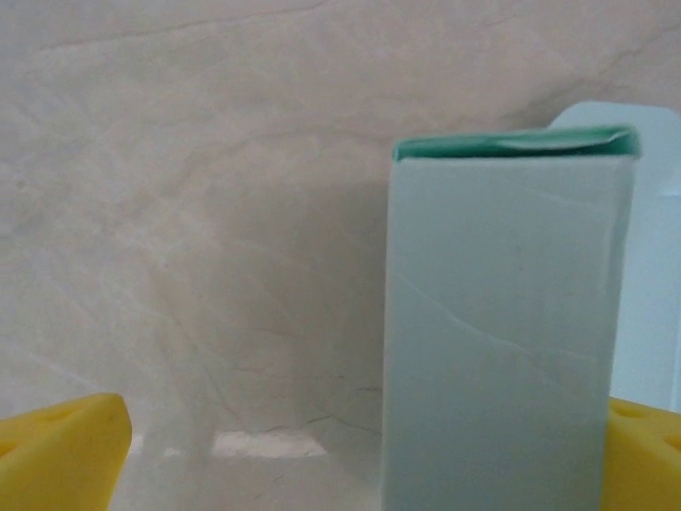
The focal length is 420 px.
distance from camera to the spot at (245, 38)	15.5cm.
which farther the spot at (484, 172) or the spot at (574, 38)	The spot at (574, 38).
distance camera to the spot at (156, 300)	15.9cm.
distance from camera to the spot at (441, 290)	6.9cm.
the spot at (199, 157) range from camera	15.7cm.
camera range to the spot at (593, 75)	18.6cm.
